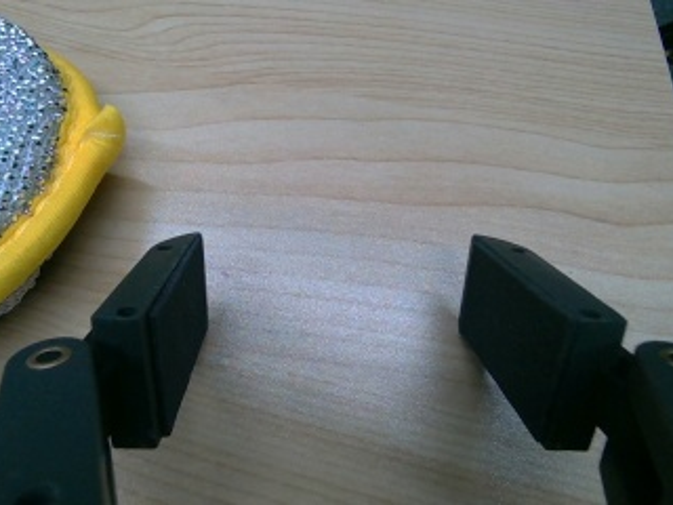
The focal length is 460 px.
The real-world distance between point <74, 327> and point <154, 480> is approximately 41 mm.
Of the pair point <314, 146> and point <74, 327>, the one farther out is point <314, 146>.
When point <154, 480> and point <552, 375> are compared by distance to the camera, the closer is point <552, 375>.
